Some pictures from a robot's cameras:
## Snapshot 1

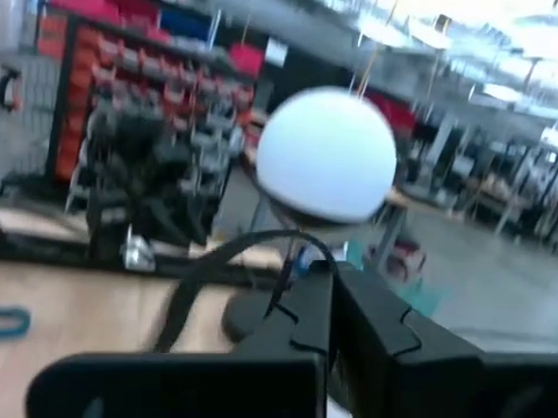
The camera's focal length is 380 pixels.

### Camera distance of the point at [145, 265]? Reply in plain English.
That's 0.66 m.

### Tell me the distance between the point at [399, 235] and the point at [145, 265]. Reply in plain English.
approx 2.97 m

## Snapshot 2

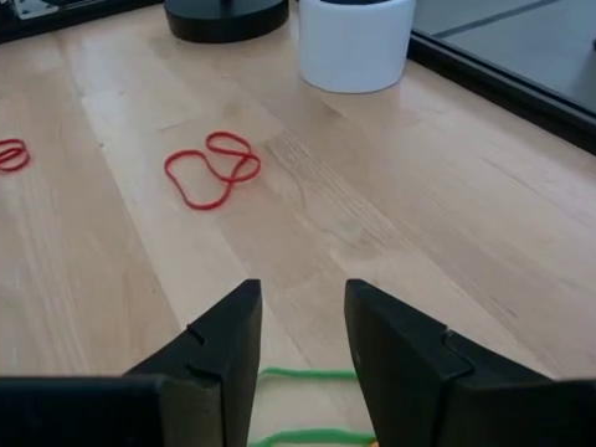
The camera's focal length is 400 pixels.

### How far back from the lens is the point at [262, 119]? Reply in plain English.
Somewhere near 0.34 m.

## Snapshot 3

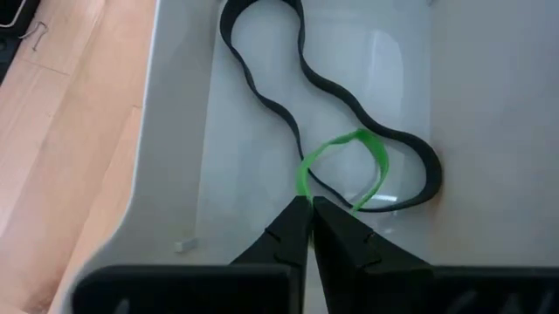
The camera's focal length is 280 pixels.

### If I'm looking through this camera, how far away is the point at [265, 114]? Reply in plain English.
Somewhere near 0.16 m.

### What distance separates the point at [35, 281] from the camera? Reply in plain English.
I'd say 0.17 m.

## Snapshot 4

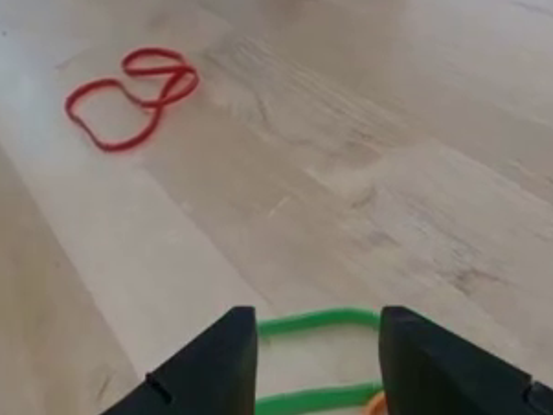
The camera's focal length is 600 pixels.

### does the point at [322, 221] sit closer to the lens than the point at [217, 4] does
Yes.

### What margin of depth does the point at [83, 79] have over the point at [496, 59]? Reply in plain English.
The point at [83, 79] sits 0.07 m further back.

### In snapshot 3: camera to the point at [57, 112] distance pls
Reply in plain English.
It's about 0.18 m away.

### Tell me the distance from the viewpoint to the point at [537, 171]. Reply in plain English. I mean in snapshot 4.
Its depth is about 0.21 m.

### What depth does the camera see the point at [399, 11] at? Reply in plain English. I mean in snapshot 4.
That's 0.31 m.

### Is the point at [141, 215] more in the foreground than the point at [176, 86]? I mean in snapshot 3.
Yes.

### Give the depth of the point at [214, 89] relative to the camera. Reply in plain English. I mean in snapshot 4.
Depth: 0.29 m.

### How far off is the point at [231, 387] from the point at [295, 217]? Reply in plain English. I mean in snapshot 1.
Approximately 0.47 m.

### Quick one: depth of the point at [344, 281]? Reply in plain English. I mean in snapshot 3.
Maybe 0.07 m.

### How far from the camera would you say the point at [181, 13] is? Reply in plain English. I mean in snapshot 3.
Its depth is about 0.13 m.

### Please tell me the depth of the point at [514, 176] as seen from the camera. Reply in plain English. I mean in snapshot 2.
It's 0.28 m away.

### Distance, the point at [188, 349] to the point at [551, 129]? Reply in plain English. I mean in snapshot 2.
Around 0.34 m.

